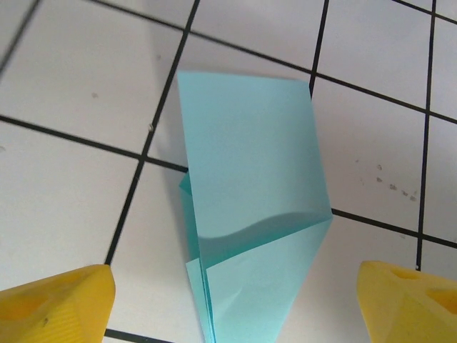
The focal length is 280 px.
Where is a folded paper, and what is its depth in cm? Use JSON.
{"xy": [250, 186], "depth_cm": 16.7}
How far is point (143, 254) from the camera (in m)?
0.165
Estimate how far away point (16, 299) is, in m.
0.072
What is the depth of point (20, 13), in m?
0.185
